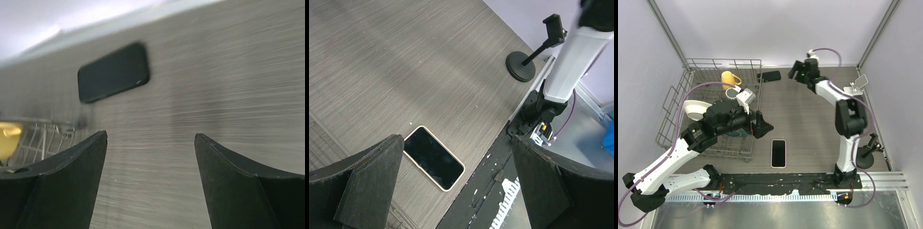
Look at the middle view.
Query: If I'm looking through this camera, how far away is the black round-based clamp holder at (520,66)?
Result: 24.7 in
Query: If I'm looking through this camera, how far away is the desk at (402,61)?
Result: 19.3 in
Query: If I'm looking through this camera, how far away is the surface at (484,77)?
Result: 22.6 in
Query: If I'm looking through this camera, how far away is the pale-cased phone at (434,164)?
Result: 16.8 in
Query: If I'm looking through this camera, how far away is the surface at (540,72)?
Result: 26.8 in
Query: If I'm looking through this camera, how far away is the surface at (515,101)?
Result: 23.3 in
